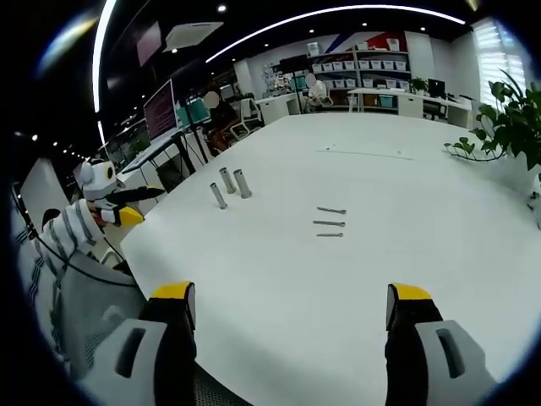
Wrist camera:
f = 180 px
Of pixel (206, 328) and pixel (237, 77), the more remote from the camera is pixel (237, 77).
Going straight from pixel (206, 328) to pixel (200, 241) covers eighteen centimetres.
Taking depth into account, pixel (186, 107) and pixel (337, 203) are one hundred eighty-nine centimetres apart.
The depth of pixel (177, 251) is thirty-one centimetres.
From the lens, pixel (186, 107) is about one hundred forty-six centimetres away.
